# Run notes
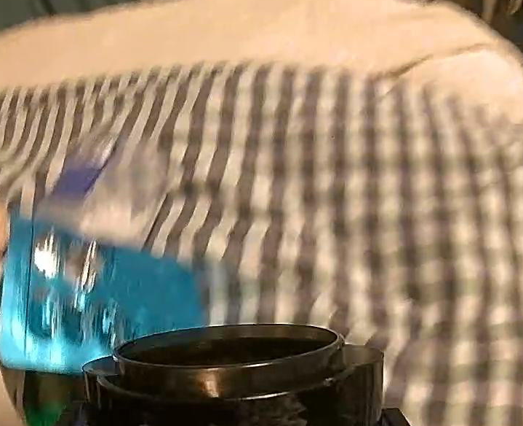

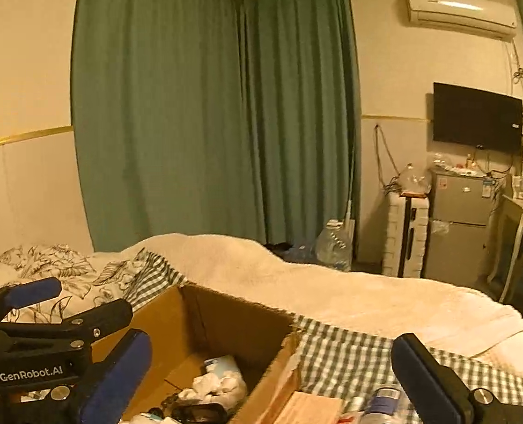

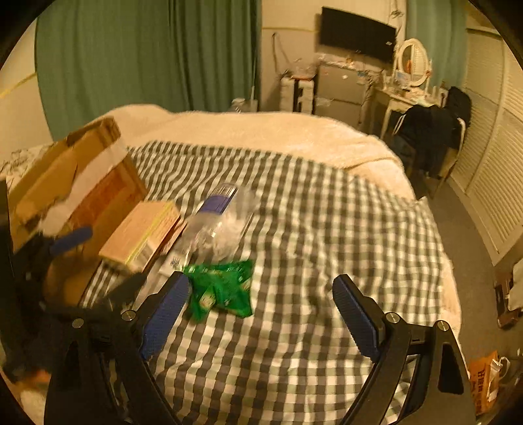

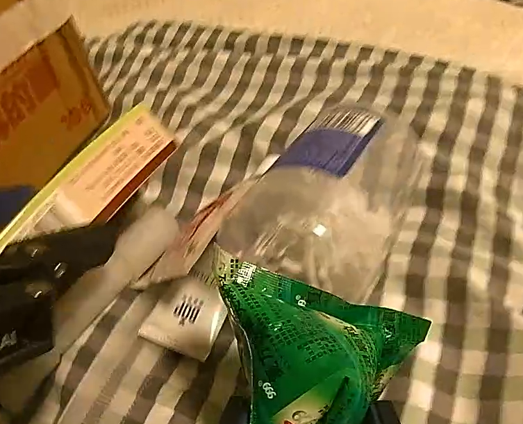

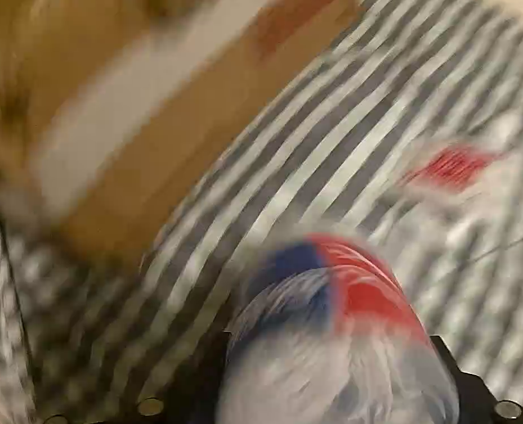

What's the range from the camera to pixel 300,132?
Pixel 300,132 appears at a camera distance of 217 millimetres.
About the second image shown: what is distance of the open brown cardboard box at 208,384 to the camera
The distance between the lens and the open brown cardboard box at 208,384 is 350 millimetres.
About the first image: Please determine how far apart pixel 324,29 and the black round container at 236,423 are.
distance from pixel 324,29 to the black round container at 236,423 is roughly 405 millimetres
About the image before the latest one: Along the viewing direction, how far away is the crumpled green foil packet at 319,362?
Along the camera's viewing axis, the crumpled green foil packet at 319,362 is 104 millimetres out.
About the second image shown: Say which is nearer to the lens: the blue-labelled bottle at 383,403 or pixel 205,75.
Of the blue-labelled bottle at 383,403 and pixel 205,75, the shallower in depth is the blue-labelled bottle at 383,403.
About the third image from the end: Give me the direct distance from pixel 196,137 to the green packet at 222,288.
The 3D distance between pixel 196,137 and the green packet at 222,288 comes to 376 millimetres.
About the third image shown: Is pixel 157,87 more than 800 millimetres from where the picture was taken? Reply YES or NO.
YES
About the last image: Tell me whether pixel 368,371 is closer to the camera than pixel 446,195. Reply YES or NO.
YES
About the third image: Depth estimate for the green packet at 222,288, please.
Measured from the camera, the green packet at 222,288 is 177 millimetres away.
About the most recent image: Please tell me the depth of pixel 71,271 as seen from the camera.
Seen from the camera, pixel 71,271 lies at a depth of 194 millimetres.
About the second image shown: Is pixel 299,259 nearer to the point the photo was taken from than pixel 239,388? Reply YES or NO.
NO
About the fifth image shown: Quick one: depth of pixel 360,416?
Pixel 360,416 is at a depth of 64 millimetres.
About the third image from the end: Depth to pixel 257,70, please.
The estimated depth of pixel 257,70 from the camera is 1598 millimetres.
